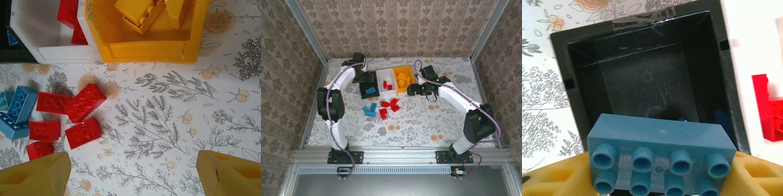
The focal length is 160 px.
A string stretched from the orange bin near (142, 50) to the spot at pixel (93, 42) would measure 63 mm.
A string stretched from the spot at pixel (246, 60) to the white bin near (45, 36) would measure 292 mm.
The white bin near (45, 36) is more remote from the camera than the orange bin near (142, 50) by 64 mm.
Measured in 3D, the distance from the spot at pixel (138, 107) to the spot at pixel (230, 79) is 124 mm.
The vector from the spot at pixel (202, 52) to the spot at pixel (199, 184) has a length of 170 mm.
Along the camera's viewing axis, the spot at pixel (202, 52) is 206 mm out.
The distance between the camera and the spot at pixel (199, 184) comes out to 203 mm.
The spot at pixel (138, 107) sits 234 mm from the camera.
